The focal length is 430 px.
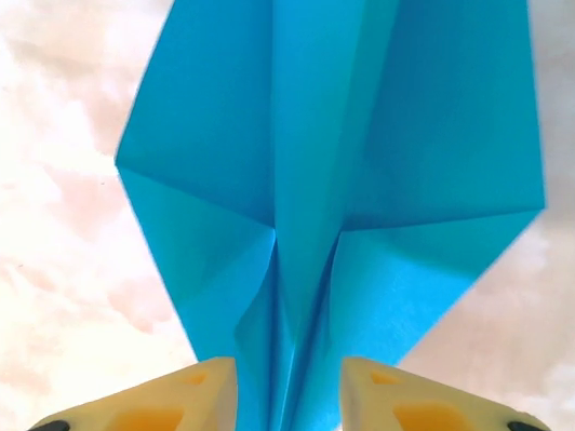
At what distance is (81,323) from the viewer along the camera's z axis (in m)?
0.145

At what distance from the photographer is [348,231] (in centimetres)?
9.9

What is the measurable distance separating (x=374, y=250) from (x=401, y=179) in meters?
0.017

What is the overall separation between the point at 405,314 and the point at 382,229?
0.075 feet

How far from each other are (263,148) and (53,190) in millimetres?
82

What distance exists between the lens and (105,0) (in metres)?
0.124

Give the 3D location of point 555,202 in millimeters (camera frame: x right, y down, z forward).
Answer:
(78, -4, 122)

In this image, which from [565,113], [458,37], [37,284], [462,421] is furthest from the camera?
[37,284]

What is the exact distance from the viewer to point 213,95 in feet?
0.304

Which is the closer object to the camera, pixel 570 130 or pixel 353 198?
pixel 353 198

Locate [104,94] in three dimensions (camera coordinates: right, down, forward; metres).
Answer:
(-0.056, -0.037, 0.129)

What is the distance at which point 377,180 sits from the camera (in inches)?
3.76

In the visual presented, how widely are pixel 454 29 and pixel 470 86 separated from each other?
0.012 meters

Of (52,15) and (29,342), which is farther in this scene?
(29,342)

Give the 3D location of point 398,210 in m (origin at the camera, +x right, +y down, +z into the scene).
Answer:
(0.025, -0.001, 0.097)

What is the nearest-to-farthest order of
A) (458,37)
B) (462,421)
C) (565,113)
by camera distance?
(462,421) → (458,37) → (565,113)

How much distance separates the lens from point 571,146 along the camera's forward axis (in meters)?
0.119

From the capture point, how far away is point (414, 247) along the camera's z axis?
3.86 inches

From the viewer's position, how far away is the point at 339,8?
0.082 m

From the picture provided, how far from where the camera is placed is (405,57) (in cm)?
8.9

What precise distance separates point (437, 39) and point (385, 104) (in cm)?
1.7

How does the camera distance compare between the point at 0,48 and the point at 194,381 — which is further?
the point at 0,48

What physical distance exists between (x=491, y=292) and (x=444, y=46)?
77mm
